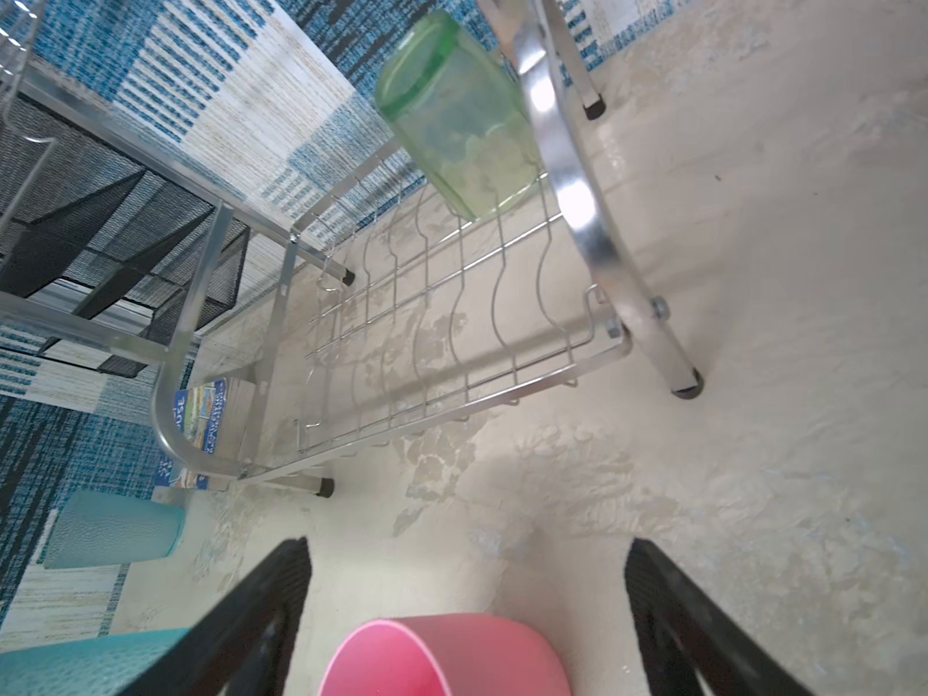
> The gripper should point straight at the opaque pink plastic tumbler. How far must it move in each in-plane direction?
left: 0.8 cm, then down: 6.6 cm
> How much farther forward along the gripper's pointing direction is the opaque pink plastic tumbler than the fingertips?
approx. 1.5 cm
